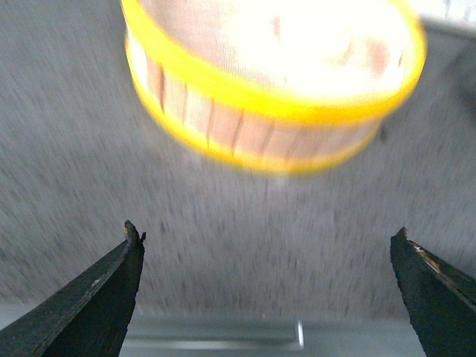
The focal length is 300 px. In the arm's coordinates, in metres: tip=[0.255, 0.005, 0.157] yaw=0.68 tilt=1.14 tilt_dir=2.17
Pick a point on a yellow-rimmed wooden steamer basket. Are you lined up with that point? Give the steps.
Yellow-rimmed wooden steamer basket: at (248, 119)
Spot straight below the gripper: (230, 294)
Error right in the image: about -0.001 m
Error up in the image: about 0.079 m
Image right, in the arm's axes = (cos(yaw), sin(yaw)) = (cos(0.68), sin(0.68)) = (0.778, 0.629)
Image up, in the arm's axes = (-sin(yaw), cos(yaw)) = (-0.629, 0.778)
Move = error right * image right + error up * image up = -0.001 * (0.778, 0.629) + 0.079 * (-0.629, 0.778) = (-0.050, 0.061) m
Goal = tip + move = (0.255, 0.005) + (-0.050, 0.061) = (0.205, 0.066) m
Length of the move = sqrt((-0.050)^2 + 0.061^2) = 0.079 m
Lined up (within 0.02 m)? 0.079 >= 0.02, so no
